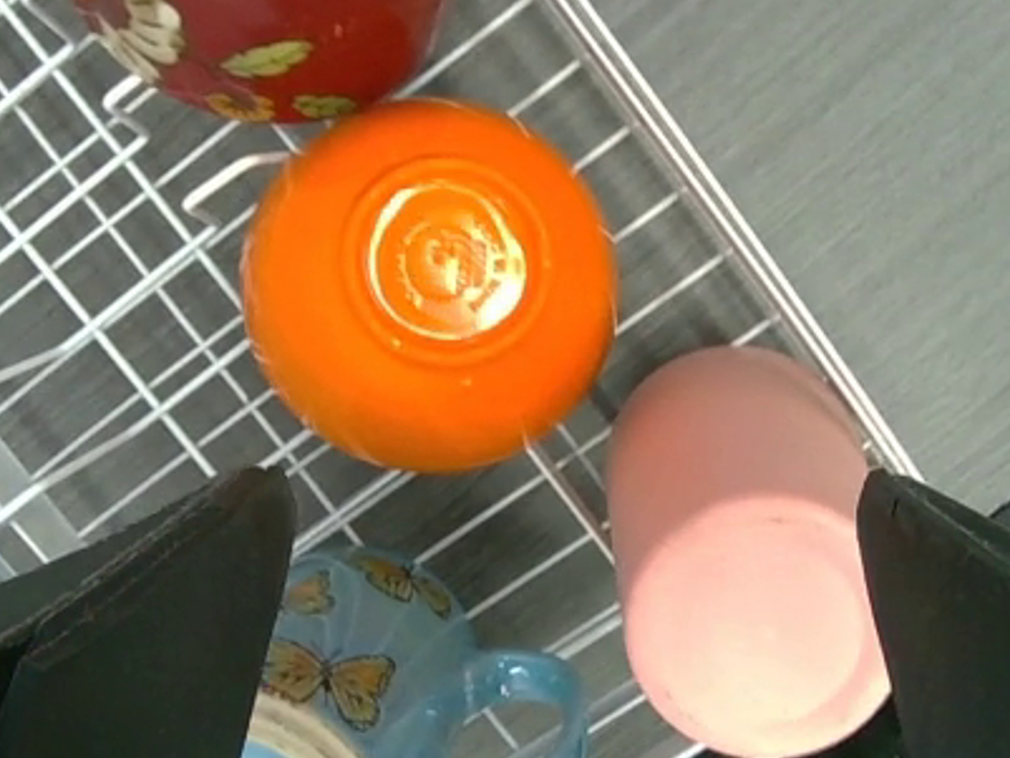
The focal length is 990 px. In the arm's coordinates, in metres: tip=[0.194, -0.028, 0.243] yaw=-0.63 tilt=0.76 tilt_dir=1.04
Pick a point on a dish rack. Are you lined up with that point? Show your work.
Dish rack: pixel (21, 250)
Spot straight below the gripper: (630, 338)
Error right in the picture ~ -0.215 m
Error up in the picture ~ 0.032 m
Picture right, in the arm's axes = (cos(yaw), sin(yaw)) = (cos(-0.63), sin(-0.63)) = (0.808, -0.589)
Picture up, in the arm's axes = (-sin(yaw), cos(yaw)) = (0.589, 0.808)
Move = error right * picture right + error up * picture up = -0.215 * (0.808, -0.589) + 0.032 * (0.589, 0.808) = (-0.155, 0.152) m
Target = tip + move = (0.194, -0.028) + (-0.155, 0.152) = (0.039, 0.124) m
Length of the move = sqrt((-0.155)**2 + 0.152**2) = 0.217 m
Lined up (within 0.02 m)? 0.217 >= 0.02, so no
